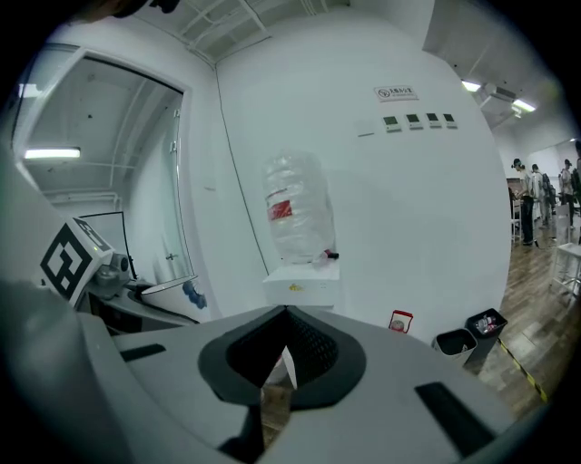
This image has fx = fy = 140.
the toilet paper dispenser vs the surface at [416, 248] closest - can't see any toilet paper dispenser
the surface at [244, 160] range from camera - 767 mm
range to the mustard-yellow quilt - mustard-yellow quilt not visible
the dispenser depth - 449 mm
